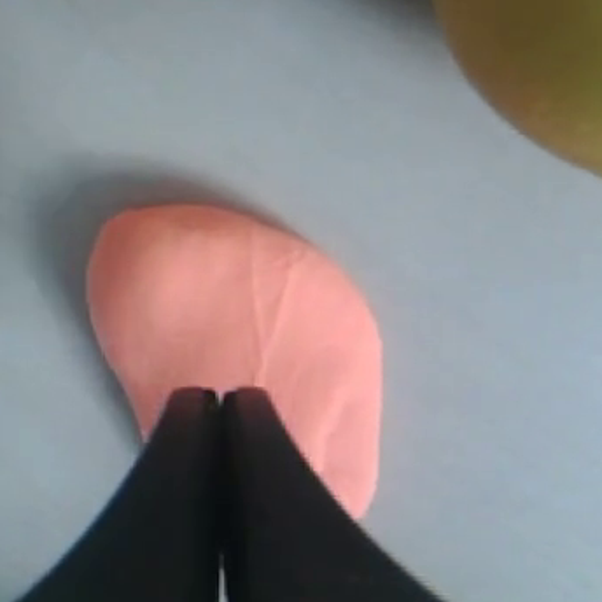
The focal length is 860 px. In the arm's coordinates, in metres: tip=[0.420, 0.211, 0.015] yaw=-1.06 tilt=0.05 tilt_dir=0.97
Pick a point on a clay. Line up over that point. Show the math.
Clay: at (209, 298)
Going straight down, the gripper lands at: (223, 366)
Error right in the image ≈ -0.003 m
Error up in the image ≈ 0.012 m
Image right, in the arm's axes = (cos(yaw), sin(yaw)) = (cos(-1.06), sin(-1.06)) = (0.489, -0.872)
Image up, in the arm's axes = (-sin(yaw), cos(yaw)) = (0.872, 0.489)
Move = error right · image right + error up · image up = -0.003 · (0.489, -0.872) + 0.012 · (0.872, 0.489) = (0.009, 0.008) m
Goal = tip + move = (0.420, 0.211) + (0.009, 0.008) = (0.429, 0.219) m
Distance to move = √(0.009² + 0.008²) = 0.012 m
Lined up to begin with (within 0.02 m)? 0.012 < 0.02, so yes
